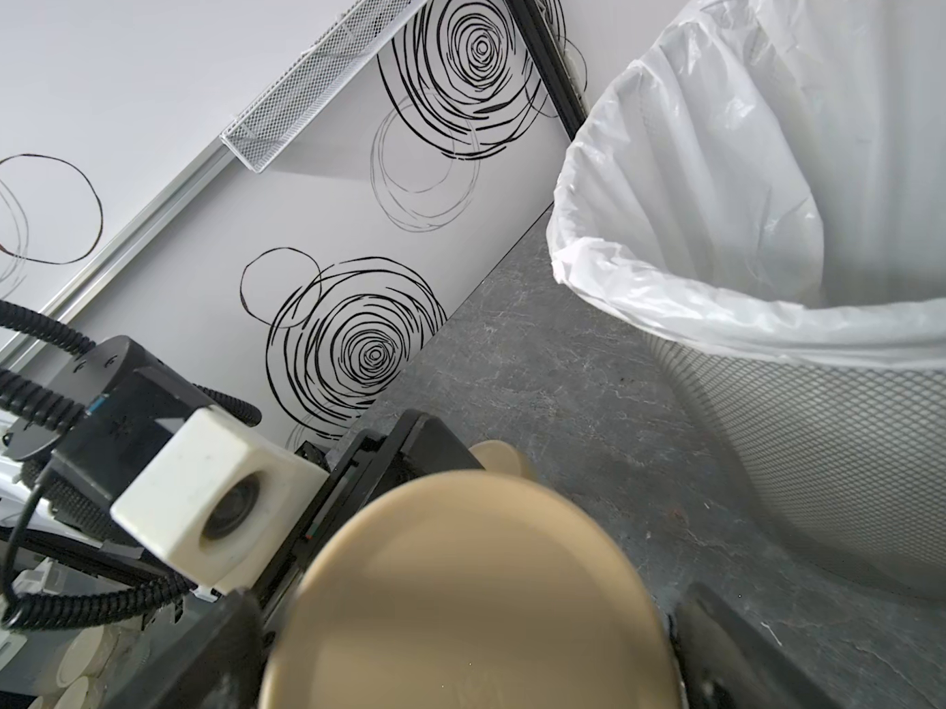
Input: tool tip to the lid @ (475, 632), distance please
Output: Roughly 4 millimeters.
